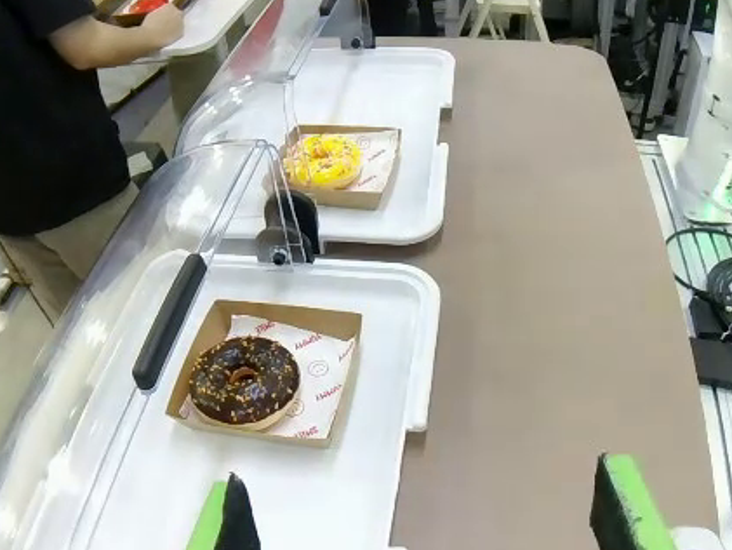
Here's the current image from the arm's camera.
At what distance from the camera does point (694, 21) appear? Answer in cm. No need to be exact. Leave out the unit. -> 225
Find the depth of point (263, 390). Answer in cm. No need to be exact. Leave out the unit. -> 50
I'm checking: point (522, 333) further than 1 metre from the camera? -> no
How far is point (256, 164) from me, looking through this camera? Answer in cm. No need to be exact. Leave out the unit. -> 49
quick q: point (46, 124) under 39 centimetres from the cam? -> no
